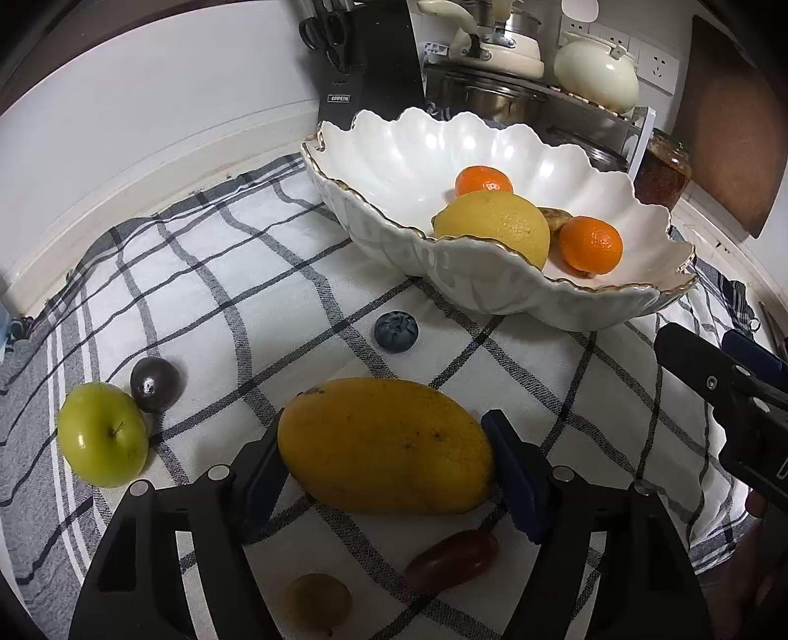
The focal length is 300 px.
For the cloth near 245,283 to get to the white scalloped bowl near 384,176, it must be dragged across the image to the right.
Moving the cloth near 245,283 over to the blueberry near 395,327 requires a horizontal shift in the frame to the right.
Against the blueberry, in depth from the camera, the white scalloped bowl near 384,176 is farther.
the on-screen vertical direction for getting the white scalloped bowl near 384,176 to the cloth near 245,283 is down
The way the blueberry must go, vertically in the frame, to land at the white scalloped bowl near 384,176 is up.
